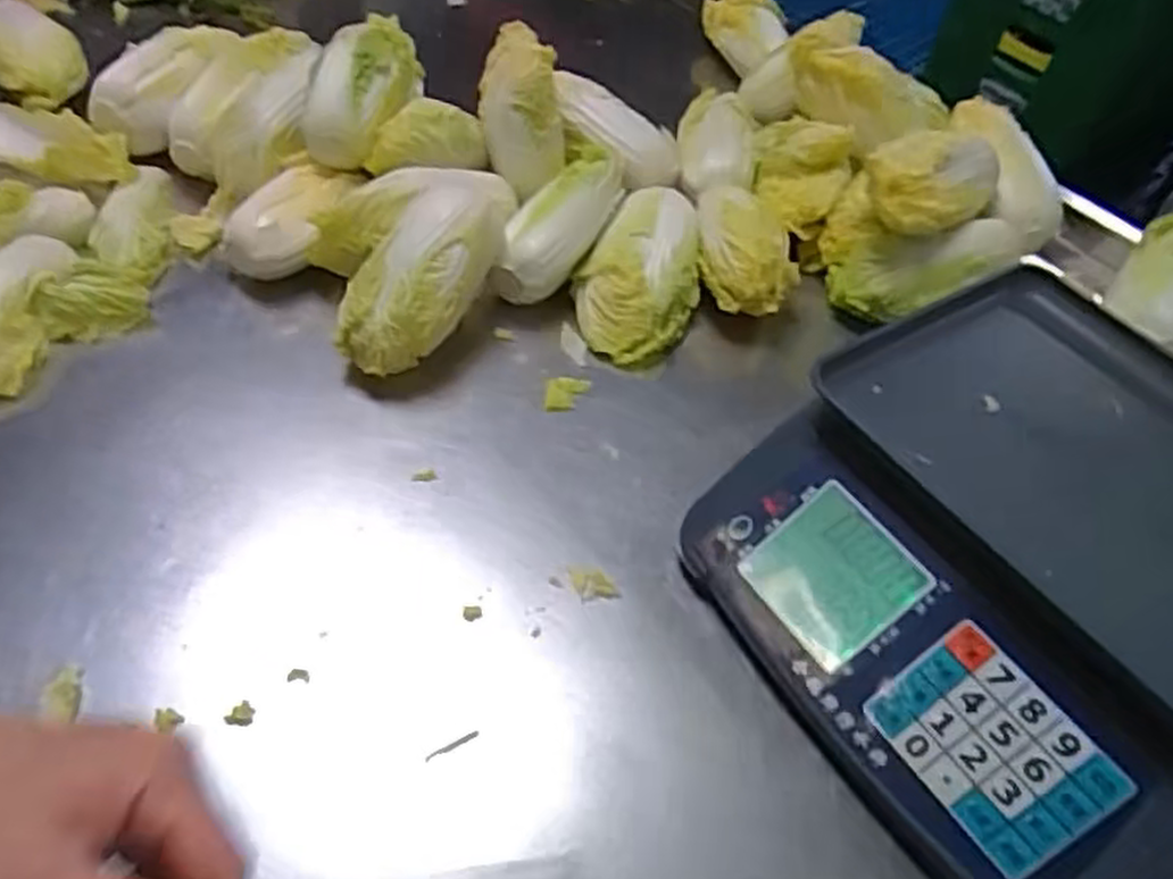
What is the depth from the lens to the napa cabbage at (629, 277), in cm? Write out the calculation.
Edge pixels: (638, 189), (638, 367)
Actual size across the view ≈ 16.1 cm
Size in pixels = 367 − 189 = 178 px
Focal length ≈ 860 px
Depth = focal length × actual size ÷ size in pixels = 860 × 16.1 ÷ 178 = 77.8 cm
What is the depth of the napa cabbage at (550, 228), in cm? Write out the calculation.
Edge pixels: (607, 155), (503, 300)
Actual size across the view ≈ 15.9 cm
Size in pixels = √((607 − 503)² + (300 − 155)²) = 178 px
Depth = focal length × actual size ÷ size in pixels = 860 × 15.9 ÷ 178 = 76.8 cm
